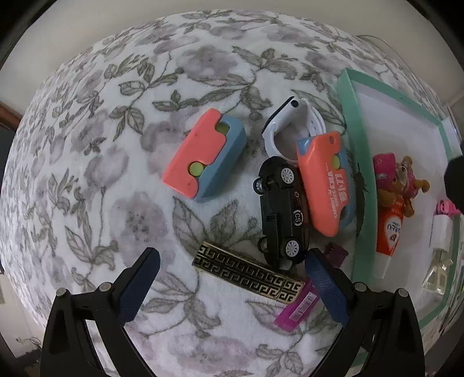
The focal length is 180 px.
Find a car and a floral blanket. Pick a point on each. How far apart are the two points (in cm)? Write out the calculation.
Car: at (277, 185), depth ≈ 10.6 cm
Floral blanket: at (84, 200), depth ≈ 14.5 cm
Offset across the image ≈ 18.8 cm
Depth offset = 14.5 - 10.6 = 3.9 cm
Total distance = sqrt(offset across the image^2 + depth offset^2) = sqrt(18.8^2 + 3.9^2) = 19.2 cm
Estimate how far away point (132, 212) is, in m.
0.14
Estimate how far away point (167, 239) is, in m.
0.14
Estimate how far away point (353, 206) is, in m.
0.11
